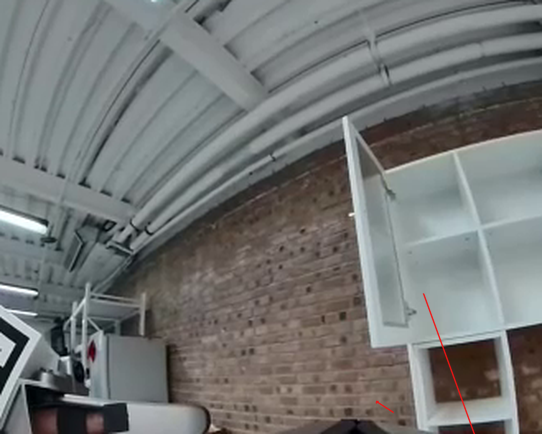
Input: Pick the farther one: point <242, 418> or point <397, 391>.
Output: Point <242, 418>
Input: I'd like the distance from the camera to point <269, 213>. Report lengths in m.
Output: 1.74 m
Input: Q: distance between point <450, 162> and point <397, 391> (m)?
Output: 0.96 m
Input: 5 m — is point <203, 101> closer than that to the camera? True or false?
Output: True
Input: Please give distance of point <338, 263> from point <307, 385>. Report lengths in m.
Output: 0.65 m
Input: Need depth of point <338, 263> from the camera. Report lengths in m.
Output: 1.22 m
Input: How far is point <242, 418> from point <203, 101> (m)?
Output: 2.06 m
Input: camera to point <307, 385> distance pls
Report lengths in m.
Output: 1.05 m
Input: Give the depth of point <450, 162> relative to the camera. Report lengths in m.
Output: 0.78 m
